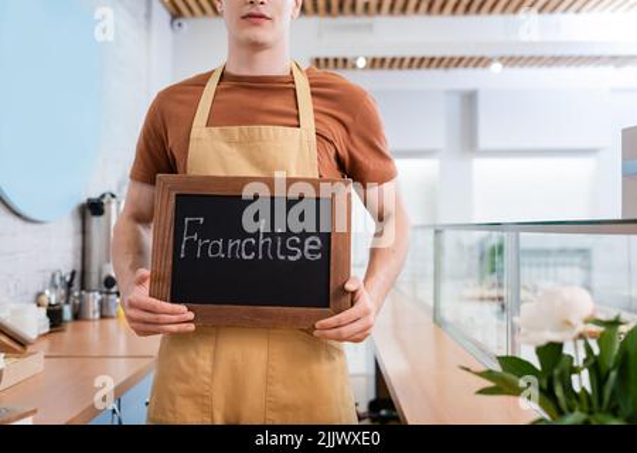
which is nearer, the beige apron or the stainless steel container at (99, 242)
The beige apron.

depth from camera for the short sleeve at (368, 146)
1.9m.

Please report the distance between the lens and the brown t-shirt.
1.8m.

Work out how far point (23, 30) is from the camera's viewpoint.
3.1m.

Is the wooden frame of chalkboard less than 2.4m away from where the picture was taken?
Yes.

